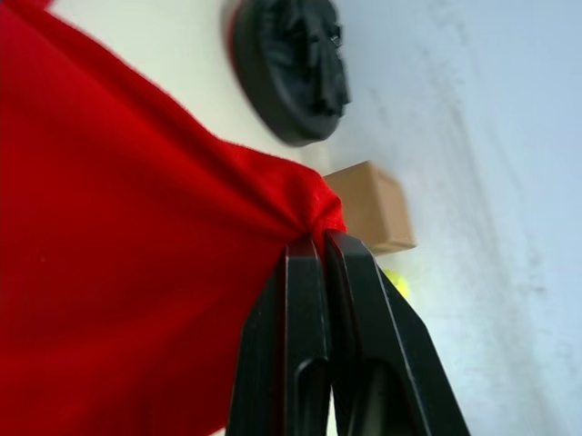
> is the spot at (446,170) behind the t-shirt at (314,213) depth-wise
Yes
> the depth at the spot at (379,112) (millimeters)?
About 529 mm
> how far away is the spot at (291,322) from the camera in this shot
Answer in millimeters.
About 62 mm
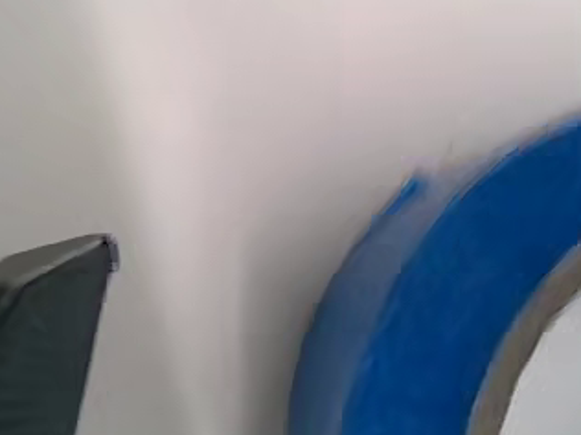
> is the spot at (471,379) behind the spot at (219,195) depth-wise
No
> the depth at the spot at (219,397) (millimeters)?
About 109 mm
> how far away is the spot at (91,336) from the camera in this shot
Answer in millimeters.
About 95 mm
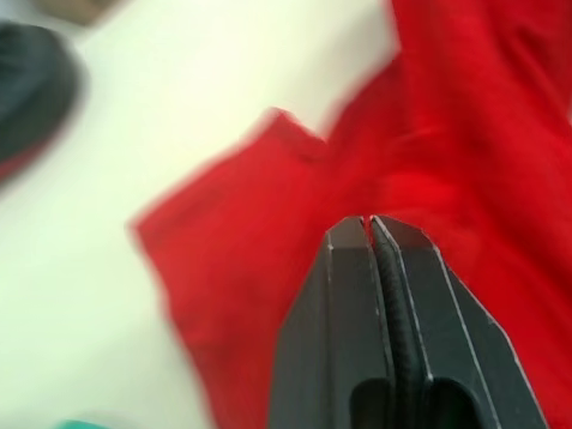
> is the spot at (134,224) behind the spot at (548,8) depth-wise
Yes
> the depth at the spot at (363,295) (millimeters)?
About 68 mm
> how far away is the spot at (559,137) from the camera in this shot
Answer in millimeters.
About 198 mm
